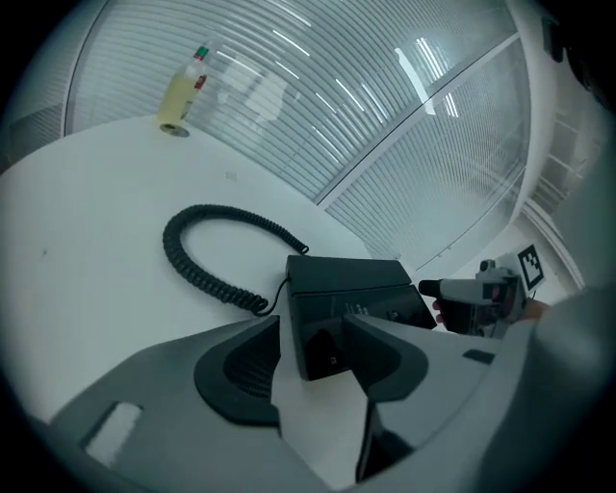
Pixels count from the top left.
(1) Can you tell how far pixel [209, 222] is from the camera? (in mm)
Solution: approx. 146 millimetres
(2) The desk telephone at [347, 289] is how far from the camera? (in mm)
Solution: approx. 160 millimetres
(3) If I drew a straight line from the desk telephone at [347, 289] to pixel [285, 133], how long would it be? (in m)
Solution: approx. 0.425 metres
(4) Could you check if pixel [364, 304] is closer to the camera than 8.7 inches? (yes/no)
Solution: yes
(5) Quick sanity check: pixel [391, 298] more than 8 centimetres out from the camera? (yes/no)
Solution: yes
